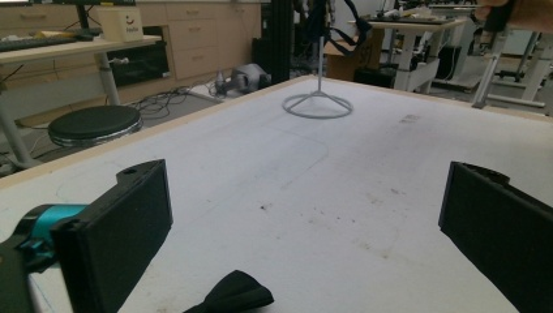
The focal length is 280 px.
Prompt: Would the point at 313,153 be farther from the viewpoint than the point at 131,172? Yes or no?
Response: Yes

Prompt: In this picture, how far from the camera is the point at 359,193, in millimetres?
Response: 308 millimeters

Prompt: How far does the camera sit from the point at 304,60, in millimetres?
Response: 3533 millimeters

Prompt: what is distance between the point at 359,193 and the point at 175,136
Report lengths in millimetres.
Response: 284 millimeters

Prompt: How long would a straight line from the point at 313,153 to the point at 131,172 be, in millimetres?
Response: 328 millimeters

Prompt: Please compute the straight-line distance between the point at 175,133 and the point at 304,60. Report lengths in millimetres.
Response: 3342 millimeters

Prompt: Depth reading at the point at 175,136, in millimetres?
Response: 433 millimeters

